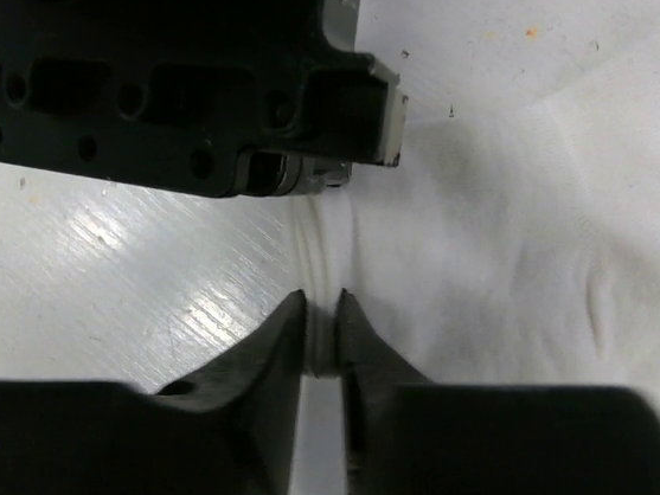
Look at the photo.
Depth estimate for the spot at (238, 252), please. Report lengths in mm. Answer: About 161 millimeters from the camera.
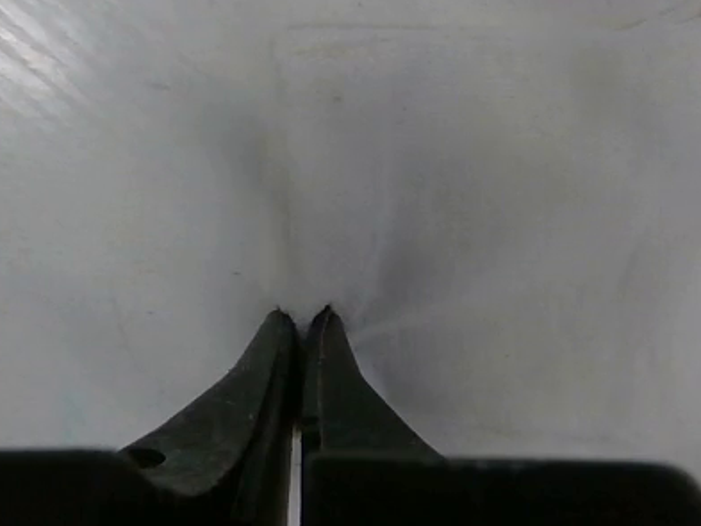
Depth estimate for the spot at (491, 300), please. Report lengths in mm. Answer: About 158 millimeters from the camera.
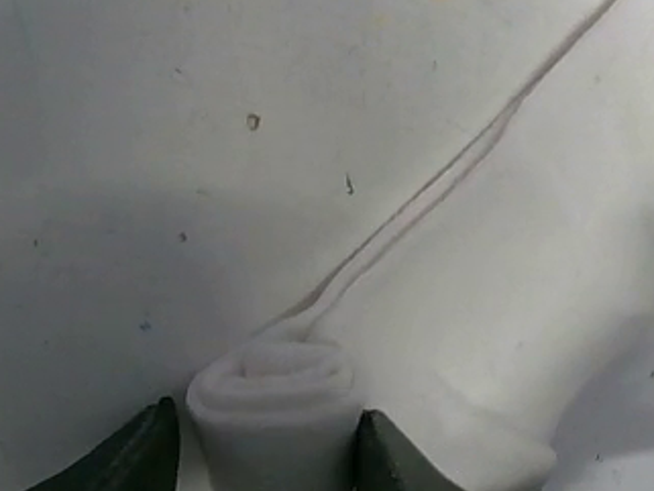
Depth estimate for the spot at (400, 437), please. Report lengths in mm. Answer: About 124 millimeters from the camera.
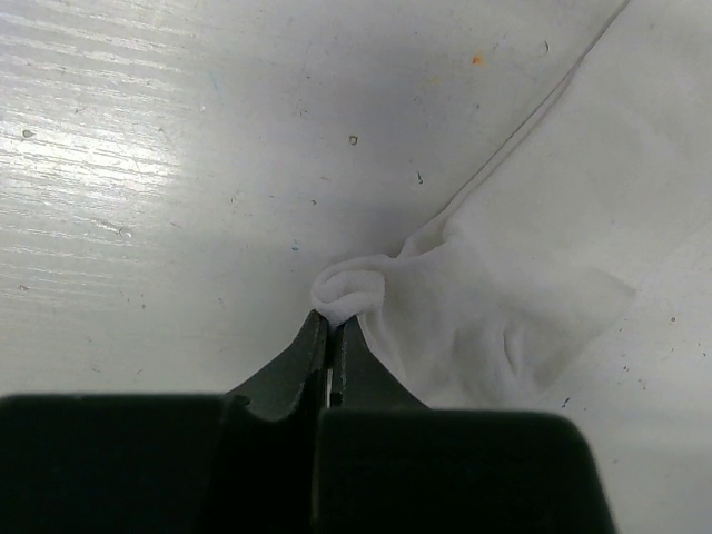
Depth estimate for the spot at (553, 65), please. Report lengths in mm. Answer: About 133 millimeters from the camera.
